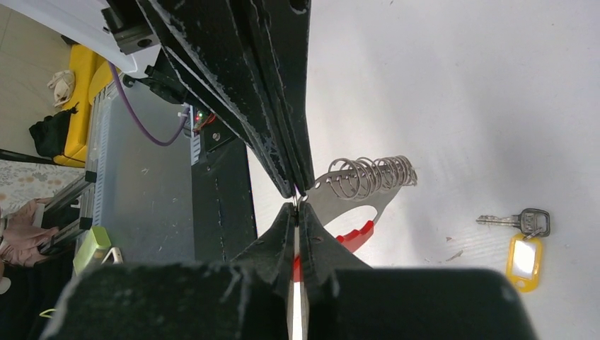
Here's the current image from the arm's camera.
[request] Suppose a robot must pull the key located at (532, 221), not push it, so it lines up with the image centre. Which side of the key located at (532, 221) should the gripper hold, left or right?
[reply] left
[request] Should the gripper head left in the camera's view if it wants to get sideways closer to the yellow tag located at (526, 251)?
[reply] no
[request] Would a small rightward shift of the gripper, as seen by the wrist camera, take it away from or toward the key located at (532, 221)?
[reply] toward
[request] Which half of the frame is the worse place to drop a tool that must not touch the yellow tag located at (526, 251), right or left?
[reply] right
